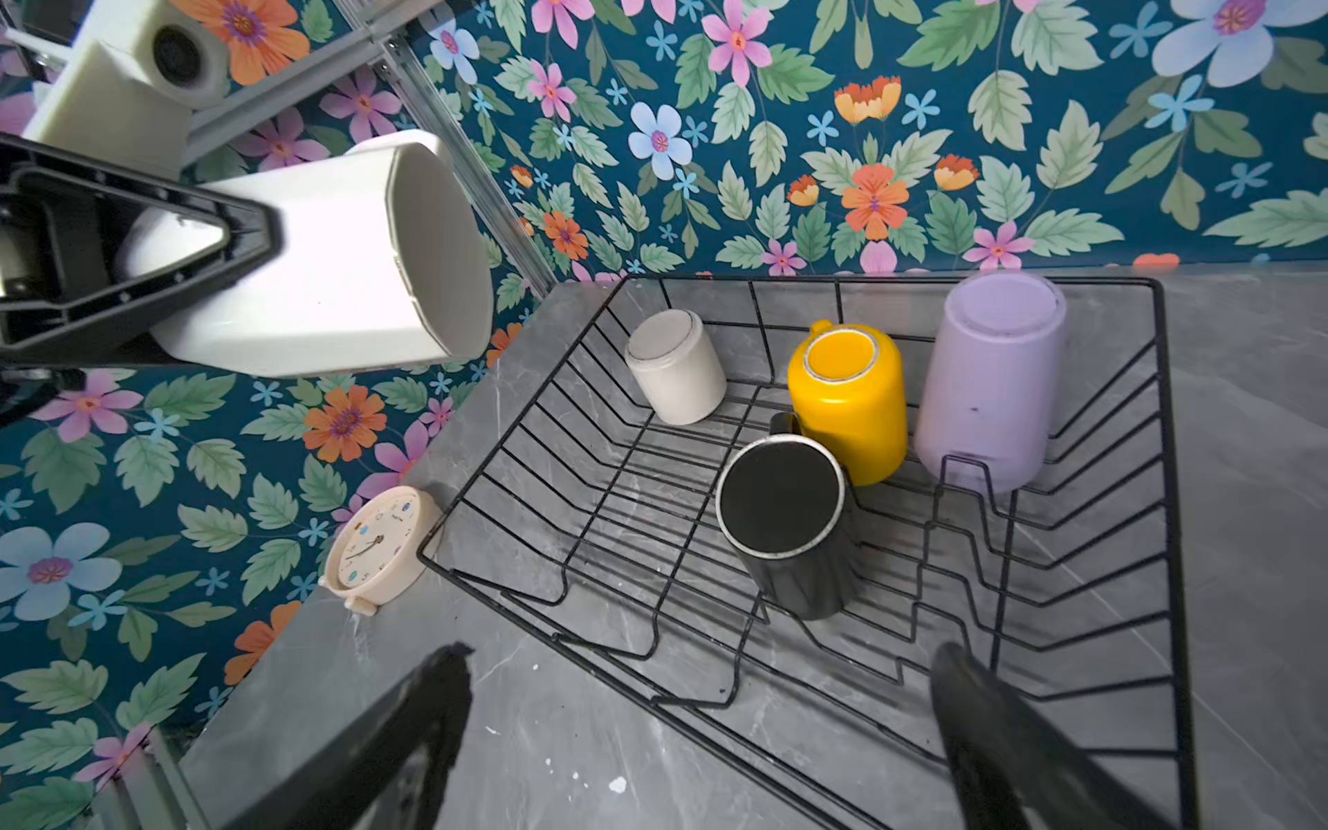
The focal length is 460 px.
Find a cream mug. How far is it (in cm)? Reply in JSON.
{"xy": [675, 367], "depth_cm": 42.9}
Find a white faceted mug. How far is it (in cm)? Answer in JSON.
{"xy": [337, 265], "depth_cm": 16.3}
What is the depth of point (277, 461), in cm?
59.3
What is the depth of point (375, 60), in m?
0.617
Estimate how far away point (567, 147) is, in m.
0.648
